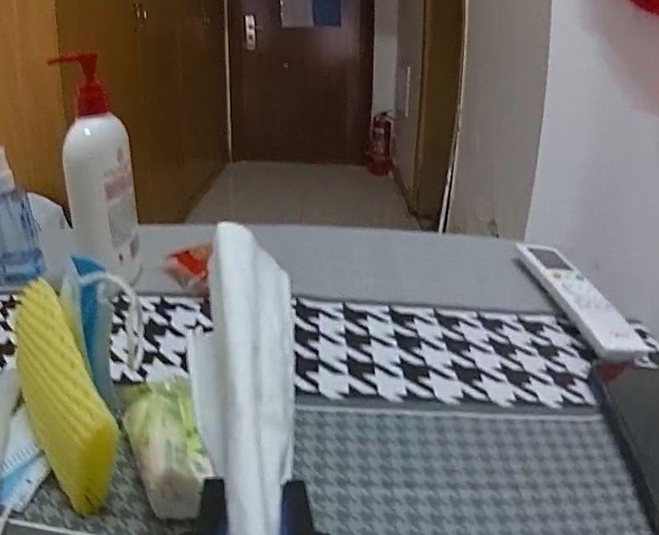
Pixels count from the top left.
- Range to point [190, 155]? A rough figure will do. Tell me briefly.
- It's about 2.8 m away.
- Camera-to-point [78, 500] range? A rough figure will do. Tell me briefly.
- About 0.2 m.
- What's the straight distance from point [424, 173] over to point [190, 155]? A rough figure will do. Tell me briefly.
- About 1.3 m, straight-line.
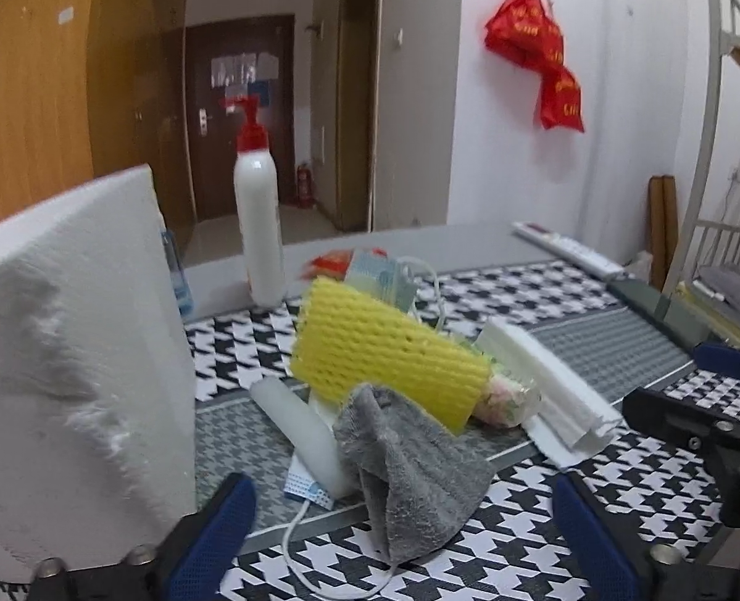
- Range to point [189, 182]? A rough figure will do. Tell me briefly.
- It's about 3.3 m away.
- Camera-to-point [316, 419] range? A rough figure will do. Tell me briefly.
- About 0.2 m.
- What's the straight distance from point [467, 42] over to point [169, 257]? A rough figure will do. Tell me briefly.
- About 1.3 m, straight-line.
